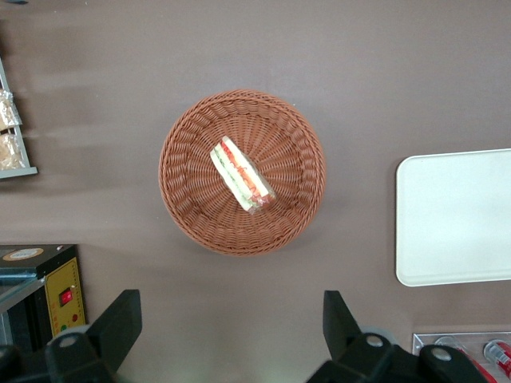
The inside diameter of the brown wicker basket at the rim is 10.8 in.
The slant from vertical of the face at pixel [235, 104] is 27°.
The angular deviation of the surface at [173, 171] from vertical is 32°.
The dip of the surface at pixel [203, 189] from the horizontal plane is 2°.
